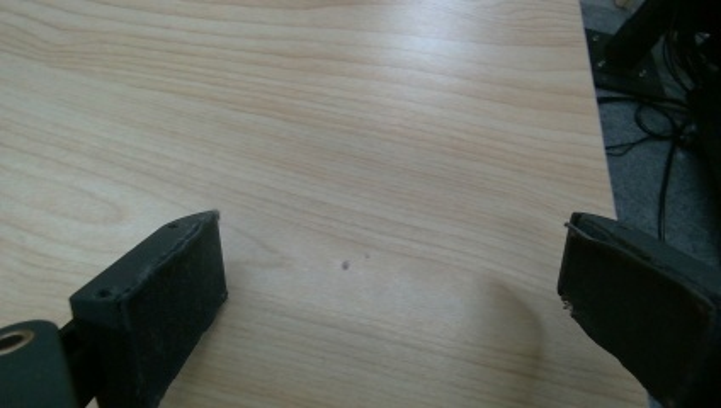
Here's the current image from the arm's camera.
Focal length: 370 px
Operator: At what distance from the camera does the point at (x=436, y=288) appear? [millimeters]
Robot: Approximately 104 mm.
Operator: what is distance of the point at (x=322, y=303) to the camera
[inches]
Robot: Approximately 3.9 in.
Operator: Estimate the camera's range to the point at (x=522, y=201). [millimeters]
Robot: Approximately 121 mm.
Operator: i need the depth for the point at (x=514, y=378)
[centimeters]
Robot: Approximately 9.4 cm.
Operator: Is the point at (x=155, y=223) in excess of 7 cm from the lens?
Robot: Yes.
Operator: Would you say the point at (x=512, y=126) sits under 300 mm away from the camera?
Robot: Yes.
